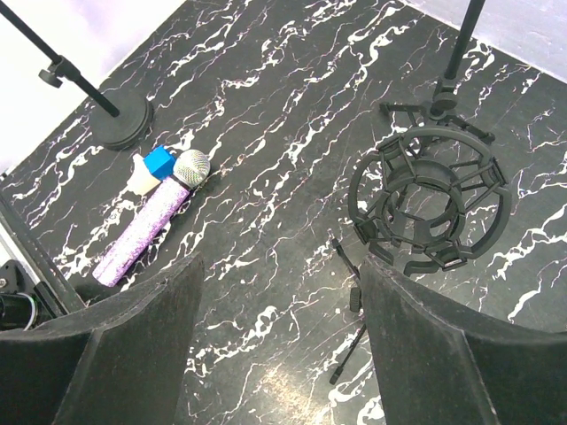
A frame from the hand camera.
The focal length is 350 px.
> How far back is the spot at pixel (203, 124) relative to the spot at pixel (31, 37), as seen by the camera?
roughly 13.9 cm
> What is the depth separation between the spot at pixel (125, 303) and the spot at pixel (276, 337), the farther of the two?
roughly 36.8 cm
> The spot at pixel (317, 308) — depth?
roughly 45.8 cm
